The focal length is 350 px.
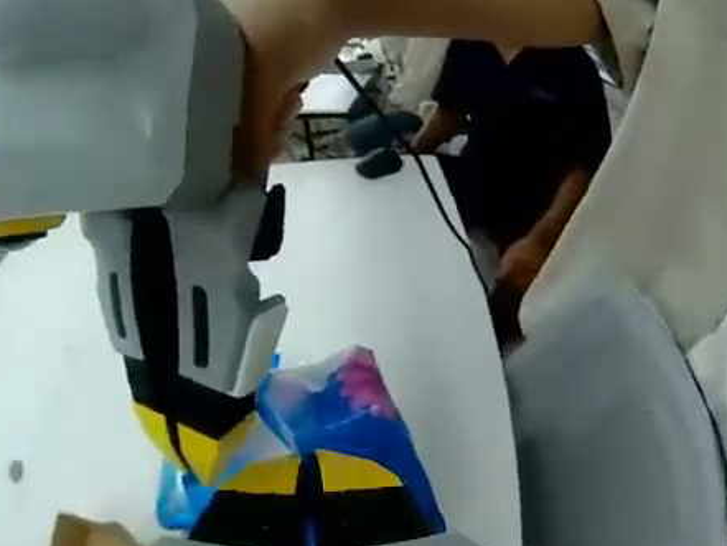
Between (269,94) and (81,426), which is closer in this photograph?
(269,94)

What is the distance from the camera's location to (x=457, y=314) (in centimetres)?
39.9

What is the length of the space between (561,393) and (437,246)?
0.27 meters

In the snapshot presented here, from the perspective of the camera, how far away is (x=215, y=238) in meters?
0.08

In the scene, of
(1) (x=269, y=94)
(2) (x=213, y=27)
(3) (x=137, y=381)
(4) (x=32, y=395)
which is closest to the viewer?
(2) (x=213, y=27)

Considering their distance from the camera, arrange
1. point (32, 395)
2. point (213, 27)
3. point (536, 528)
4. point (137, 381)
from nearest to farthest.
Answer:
point (213, 27), point (137, 381), point (536, 528), point (32, 395)

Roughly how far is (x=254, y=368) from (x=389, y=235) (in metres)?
0.42

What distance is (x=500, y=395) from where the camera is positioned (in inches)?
12.65

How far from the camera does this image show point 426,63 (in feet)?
4.22

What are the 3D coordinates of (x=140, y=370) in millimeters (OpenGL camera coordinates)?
(-83, -36, -108)

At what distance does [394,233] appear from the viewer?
514 mm

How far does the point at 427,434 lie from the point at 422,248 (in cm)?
26.4

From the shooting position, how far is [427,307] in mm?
409

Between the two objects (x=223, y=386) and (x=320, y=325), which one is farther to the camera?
(x=320, y=325)

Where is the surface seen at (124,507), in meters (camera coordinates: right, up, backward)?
(-0.232, -0.235, -0.228)

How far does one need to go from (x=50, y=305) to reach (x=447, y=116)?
1.17 m

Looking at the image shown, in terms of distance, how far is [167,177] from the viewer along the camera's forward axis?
0.190 feet

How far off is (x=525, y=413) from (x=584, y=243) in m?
0.18

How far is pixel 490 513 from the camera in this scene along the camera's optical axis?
23.6 cm

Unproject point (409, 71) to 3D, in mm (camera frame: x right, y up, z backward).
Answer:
(239, 911, -1391)

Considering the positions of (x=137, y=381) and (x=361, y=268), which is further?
(x=361, y=268)

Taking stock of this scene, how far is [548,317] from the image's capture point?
12.31 inches

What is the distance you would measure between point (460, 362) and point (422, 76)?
1.40 meters
